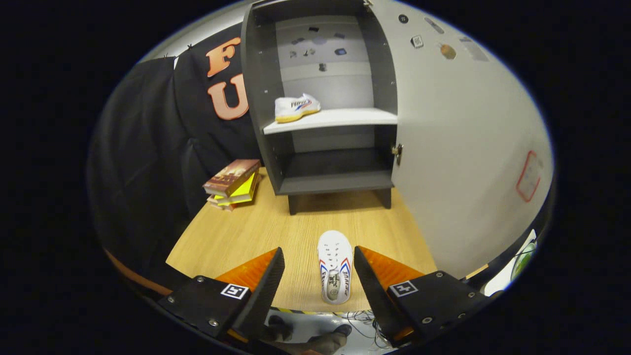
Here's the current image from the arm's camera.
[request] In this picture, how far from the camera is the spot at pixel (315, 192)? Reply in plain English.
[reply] The estimated depth of the spot at pixel (315, 192) from the camera is 424 mm.
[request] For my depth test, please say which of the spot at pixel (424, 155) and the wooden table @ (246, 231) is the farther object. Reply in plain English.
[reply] Between the spot at pixel (424, 155) and the wooden table @ (246, 231), the object deeper in the scene is the wooden table @ (246, 231).
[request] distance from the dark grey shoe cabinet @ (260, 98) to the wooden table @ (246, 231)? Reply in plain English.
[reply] In the real scene, the dark grey shoe cabinet @ (260, 98) and the wooden table @ (246, 231) are separated by 447 mm, point to point.
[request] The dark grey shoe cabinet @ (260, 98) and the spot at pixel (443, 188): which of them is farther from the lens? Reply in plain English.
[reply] Between the dark grey shoe cabinet @ (260, 98) and the spot at pixel (443, 188), the more distant from the lens is the dark grey shoe cabinet @ (260, 98).
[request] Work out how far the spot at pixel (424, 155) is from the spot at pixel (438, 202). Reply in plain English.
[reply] From the spot at pixel (424, 155) to the spot at pixel (438, 202) it is 97 mm.
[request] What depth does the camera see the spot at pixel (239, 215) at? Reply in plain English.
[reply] The photo places the spot at pixel (239, 215) at a depth of 531 mm.
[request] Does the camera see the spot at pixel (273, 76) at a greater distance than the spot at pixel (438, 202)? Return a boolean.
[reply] True
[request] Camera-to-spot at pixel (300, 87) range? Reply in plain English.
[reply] The spot at pixel (300, 87) appears at a camera distance of 499 mm.
